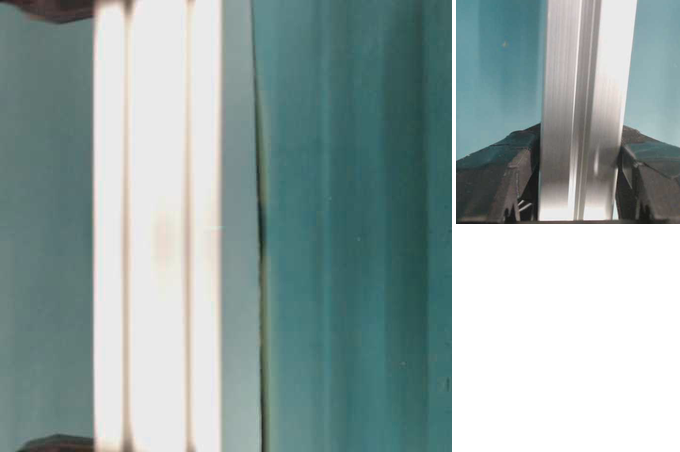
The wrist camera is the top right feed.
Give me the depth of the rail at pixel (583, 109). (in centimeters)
Along the camera's viewing axis, the rail at pixel (583, 109) is 12.0 cm out.
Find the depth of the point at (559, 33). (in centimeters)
Looking through the camera, the point at (559, 33) is about 11.1 cm away.
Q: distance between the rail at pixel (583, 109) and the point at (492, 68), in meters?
Straight-line distance, the rail at pixel (583, 109) to the point at (492, 68): 0.210 m.
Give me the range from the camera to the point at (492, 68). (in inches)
In camera coordinates, the point at (492, 68) has a depth of 12.2 in.
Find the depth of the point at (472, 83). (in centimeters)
The point at (472, 83) appears at a camera distance of 31.3 cm.
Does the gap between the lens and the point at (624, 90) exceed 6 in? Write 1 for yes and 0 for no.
0
